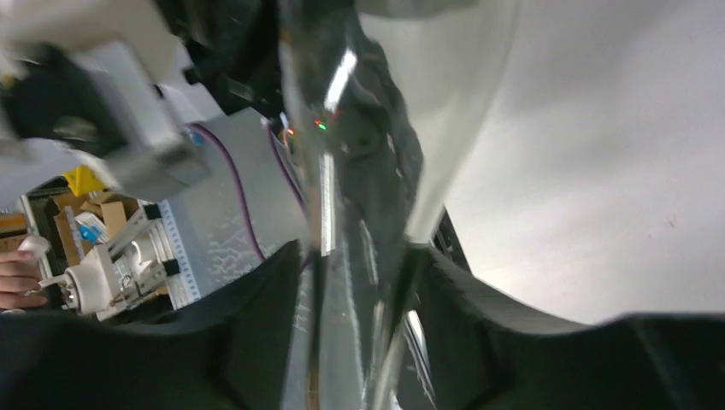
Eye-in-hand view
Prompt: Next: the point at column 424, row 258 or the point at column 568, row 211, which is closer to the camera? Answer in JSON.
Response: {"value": "point at column 424, row 258"}

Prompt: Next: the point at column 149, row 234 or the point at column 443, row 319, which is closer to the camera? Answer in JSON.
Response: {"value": "point at column 443, row 319"}

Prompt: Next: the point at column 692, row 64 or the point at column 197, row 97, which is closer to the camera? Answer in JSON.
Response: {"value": "point at column 692, row 64"}

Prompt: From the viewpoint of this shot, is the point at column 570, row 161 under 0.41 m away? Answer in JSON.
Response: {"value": true}

